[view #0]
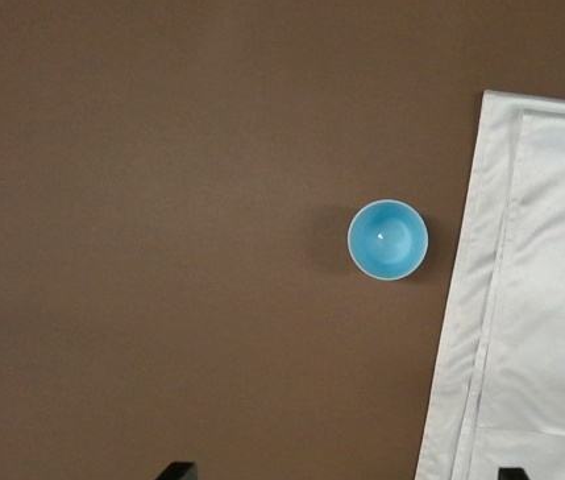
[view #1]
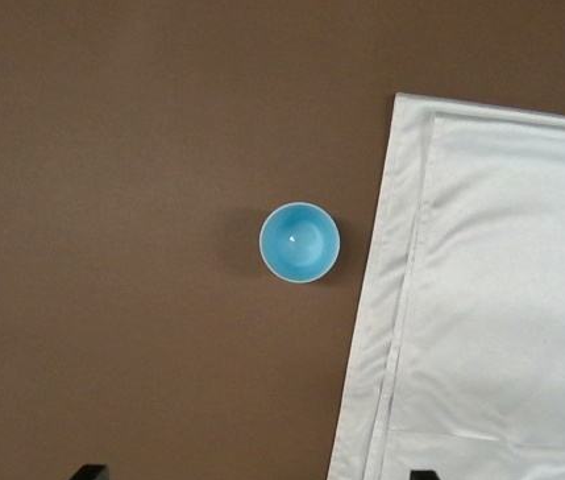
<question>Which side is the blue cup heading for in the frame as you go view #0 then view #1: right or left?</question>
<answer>Left</answer>
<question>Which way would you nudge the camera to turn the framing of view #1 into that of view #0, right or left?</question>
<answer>Left</answer>
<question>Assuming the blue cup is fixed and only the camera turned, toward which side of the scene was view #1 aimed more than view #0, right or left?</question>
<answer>Right</answer>
